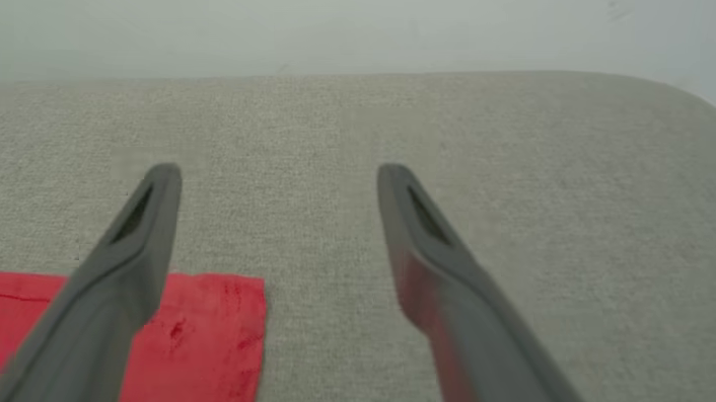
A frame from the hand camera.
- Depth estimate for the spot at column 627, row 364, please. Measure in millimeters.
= 217
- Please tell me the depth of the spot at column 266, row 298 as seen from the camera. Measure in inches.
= 8.5
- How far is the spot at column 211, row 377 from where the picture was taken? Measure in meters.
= 0.188
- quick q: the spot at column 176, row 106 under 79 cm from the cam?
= Yes
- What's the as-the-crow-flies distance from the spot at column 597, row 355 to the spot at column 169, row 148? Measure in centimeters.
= 23.8
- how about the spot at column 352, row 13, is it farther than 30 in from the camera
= No
